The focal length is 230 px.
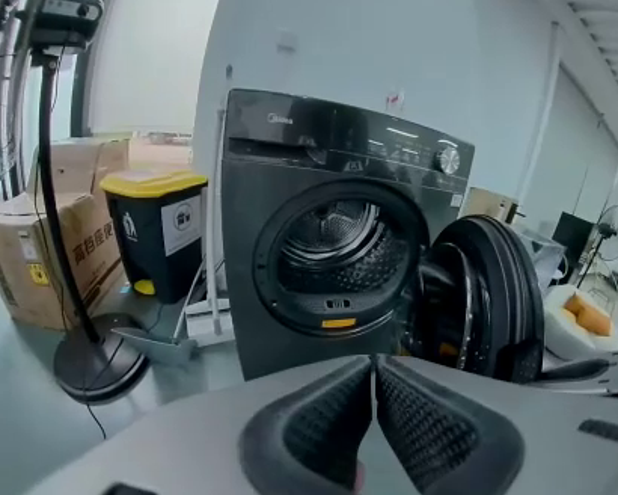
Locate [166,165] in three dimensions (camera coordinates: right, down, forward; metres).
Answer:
(-0.961, -0.523, 1.432)

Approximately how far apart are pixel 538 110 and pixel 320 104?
2221mm

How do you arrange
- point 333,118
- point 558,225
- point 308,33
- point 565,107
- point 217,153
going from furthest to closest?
point 558,225 → point 565,107 → point 308,33 → point 217,153 → point 333,118

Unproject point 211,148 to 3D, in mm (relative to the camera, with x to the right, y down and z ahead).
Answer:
(-497, -477, 1096)

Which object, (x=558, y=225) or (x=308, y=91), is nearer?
(x=308, y=91)

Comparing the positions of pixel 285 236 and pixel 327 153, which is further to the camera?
pixel 285 236

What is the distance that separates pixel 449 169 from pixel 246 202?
0.485m

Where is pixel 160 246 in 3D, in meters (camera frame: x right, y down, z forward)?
(-0.660, -0.001, 0.986)

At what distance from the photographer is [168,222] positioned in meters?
0.970

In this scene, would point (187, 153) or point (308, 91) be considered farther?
point (187, 153)

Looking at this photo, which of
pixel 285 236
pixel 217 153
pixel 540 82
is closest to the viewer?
pixel 285 236

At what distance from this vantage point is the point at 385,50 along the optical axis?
37.97 inches

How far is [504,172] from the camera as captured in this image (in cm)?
134.8

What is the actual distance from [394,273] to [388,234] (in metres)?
0.146

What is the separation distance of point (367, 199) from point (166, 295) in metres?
1.075

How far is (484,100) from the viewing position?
1.096 meters

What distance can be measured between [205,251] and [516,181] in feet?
7.870

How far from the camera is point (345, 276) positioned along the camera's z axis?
2.271 ft

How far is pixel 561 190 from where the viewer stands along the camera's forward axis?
1.610 meters

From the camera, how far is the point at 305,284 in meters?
0.680

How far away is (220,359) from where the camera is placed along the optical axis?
2.872ft

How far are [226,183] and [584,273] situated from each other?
3.760m

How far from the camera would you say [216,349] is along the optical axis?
0.913m
